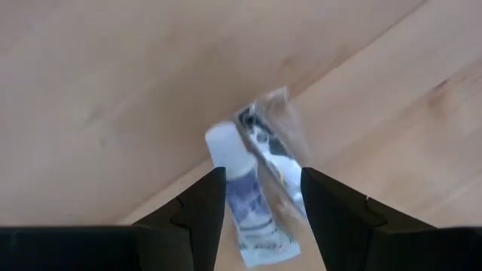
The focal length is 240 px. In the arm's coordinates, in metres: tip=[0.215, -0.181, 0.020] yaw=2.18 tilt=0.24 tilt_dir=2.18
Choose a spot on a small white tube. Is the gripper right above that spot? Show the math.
Small white tube: at (242, 197)
Where the gripper would land: (255, 165)
Error right in the image ≈ -0.007 m
Error up in the image ≈ -0.018 m
Image right, in the arm's axes = (cos(yaw), sin(yaw)) = (cos(2.18), sin(2.18)) = (-0.572, 0.820)
Image up, in the arm's axes = (-sin(yaw), cos(yaw)) = (-0.820, -0.572)
Move = error right · image right + error up · image up = -0.007 · (-0.572, 0.820) + (-0.018) · (-0.820, -0.572) = (0.019, 0.005) m
Target = tip + move = (0.215, -0.181) + (0.019, 0.005) = (0.234, -0.176) m
Distance to move = √(0.019² + 0.005²) = 0.01965 m
Lined up (within 0.02 m)? 0.01965 < 0.02, so yes
